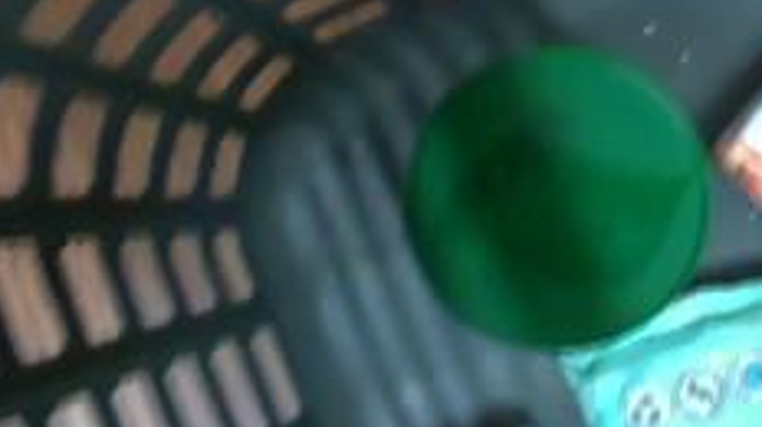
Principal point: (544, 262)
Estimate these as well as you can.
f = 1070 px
Q1. Write the position of the green round lid relative to the camera as x, y, z, in cm, using the axes x right, y down, z forward.
A1. (0.3, -1.4, 22.5)

